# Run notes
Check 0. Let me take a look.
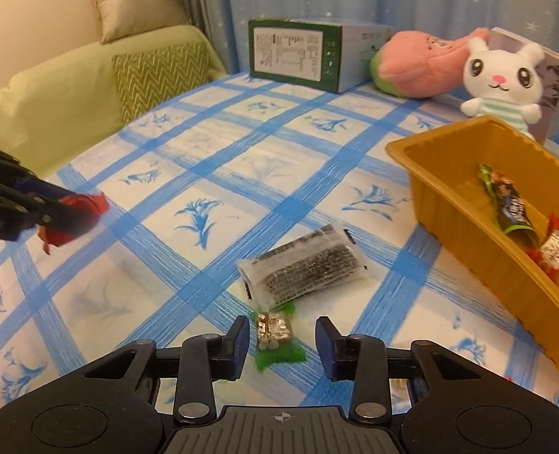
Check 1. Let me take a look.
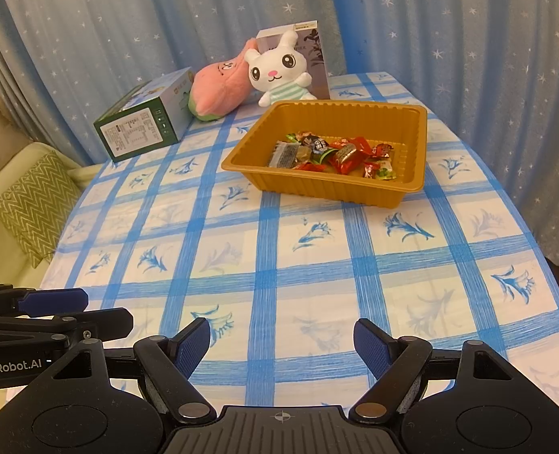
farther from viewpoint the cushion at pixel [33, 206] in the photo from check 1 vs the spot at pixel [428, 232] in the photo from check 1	the cushion at pixel [33, 206] in the photo from check 1
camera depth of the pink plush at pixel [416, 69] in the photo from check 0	0.408 m
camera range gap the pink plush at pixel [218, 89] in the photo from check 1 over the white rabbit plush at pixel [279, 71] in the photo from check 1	0.095 m
